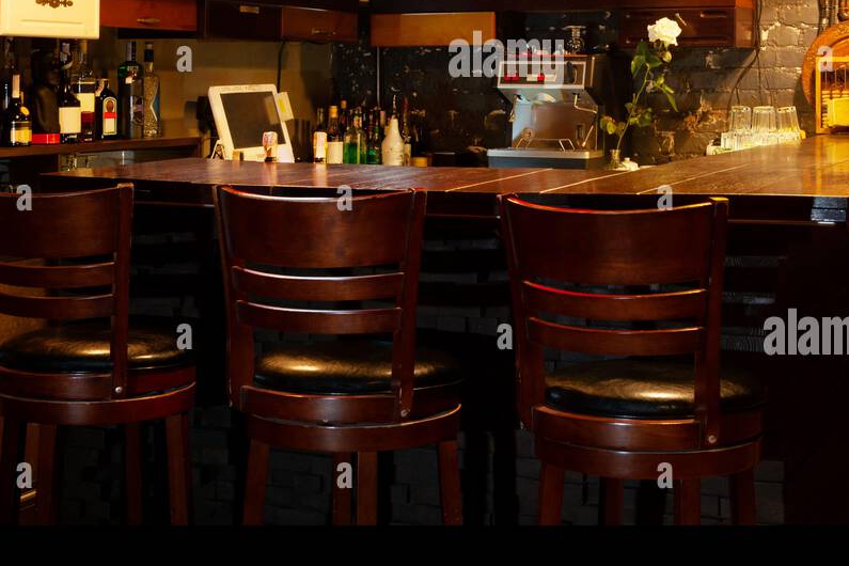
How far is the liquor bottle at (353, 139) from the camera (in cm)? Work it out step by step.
Edges: (357, 108), (354, 164)
Physical size ≈ 28.5 cm
Size in pixels = √((357 − 354)² + (164 − 108)²) = 56 px
Focal length ≈ 1310 px
Depth = focal length × physical size ÷ size in pixels = 1310 × 28.5 ÷ 56 = 666.7 cm
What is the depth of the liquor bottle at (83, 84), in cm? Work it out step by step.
Edges: (80, 40), (91, 140)
Physical size ≈ 36.5 cm
Size in pixels = √((91 − 80)² + (140 − 40)²) = 101 px
Depth = focal length × physical size ÷ size in pixels = 1310 × 36.5 ÷ 101 = 473.4 cm
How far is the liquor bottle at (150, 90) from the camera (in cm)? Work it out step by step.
Edges: (150, 43), (152, 138)
Physical size ≈ 38.1 cm
Size in pixels = √((152 − 150)² + (138 − 43)²) = 95 px
Depth = focal length × physical size ÷ size in pixels = 1310 × 38.1 ÷ 95 = 525.4 cm
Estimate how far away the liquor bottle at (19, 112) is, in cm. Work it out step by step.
Edges: (16, 69), (16, 147)
Physical size ≈ 26.2 cm
Size in pixels = 147 − 69 = 78 px
Depth = focal length × physical size ÷ size in pixels = 1310 × 26.2 ÷ 78 = 440.0 cm
